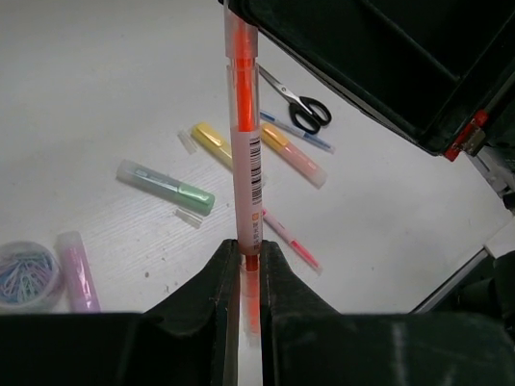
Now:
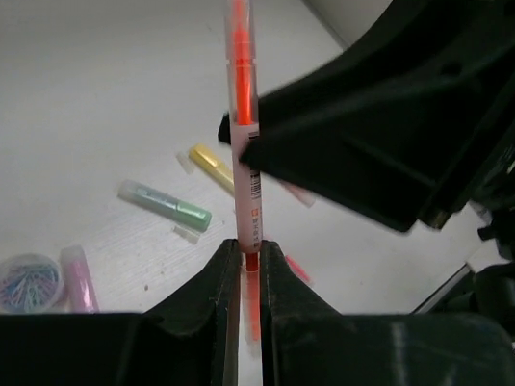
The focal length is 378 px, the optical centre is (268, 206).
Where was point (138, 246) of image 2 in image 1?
[137, 231]
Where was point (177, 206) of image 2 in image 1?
[179, 188]
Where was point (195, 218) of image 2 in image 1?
[198, 201]
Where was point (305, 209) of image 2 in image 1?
[315, 190]
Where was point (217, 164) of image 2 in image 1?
[220, 143]
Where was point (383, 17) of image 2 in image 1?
moved
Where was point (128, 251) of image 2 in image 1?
[127, 236]
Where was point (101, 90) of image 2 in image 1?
[97, 64]
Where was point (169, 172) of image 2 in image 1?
[170, 152]
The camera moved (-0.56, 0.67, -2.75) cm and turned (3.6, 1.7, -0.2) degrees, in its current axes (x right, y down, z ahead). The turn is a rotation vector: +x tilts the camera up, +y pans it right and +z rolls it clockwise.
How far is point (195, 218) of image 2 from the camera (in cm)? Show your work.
Same point in image 1: (198, 201)
Lens distortion: small
Without the rotation = (198, 201) rotated by (-3.6, -1.7, 0.2) degrees = (186, 225)
Disparity in x = 186 - 195 = -9 px, too small to triangulate
Depth ≈ 47.4 cm
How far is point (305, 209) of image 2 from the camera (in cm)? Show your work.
Same point in image 1: (315, 190)
Lens distortion: small
Without the rotation = (315, 190) rotated by (-3.6, -1.7, 0.2) degrees = (304, 214)
Disparity in y = 214 - 209 = 5 px, too small to triangulate
Depth ≈ 55.4 cm
